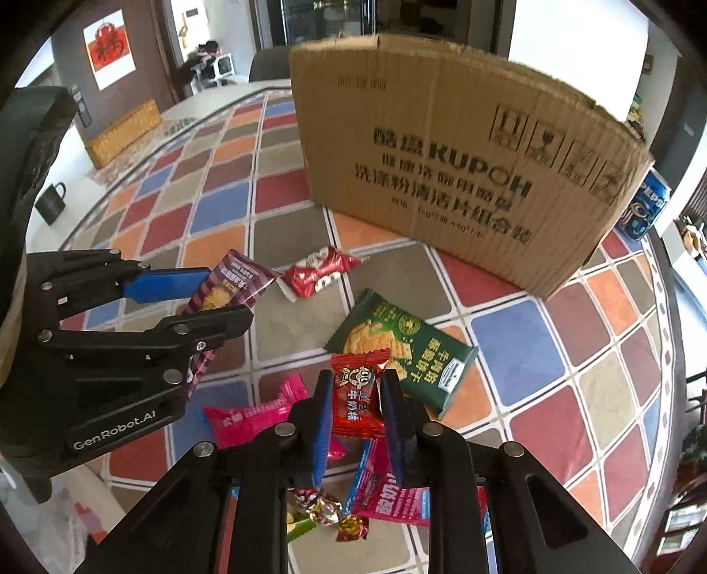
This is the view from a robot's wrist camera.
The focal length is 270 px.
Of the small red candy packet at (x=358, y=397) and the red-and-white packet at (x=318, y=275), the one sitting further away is the red-and-white packet.
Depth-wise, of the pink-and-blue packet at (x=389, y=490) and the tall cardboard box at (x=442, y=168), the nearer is the pink-and-blue packet.
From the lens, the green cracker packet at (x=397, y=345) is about 16cm away.
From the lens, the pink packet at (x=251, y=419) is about 12cm away.
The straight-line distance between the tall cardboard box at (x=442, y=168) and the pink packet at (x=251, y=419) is 18cm.
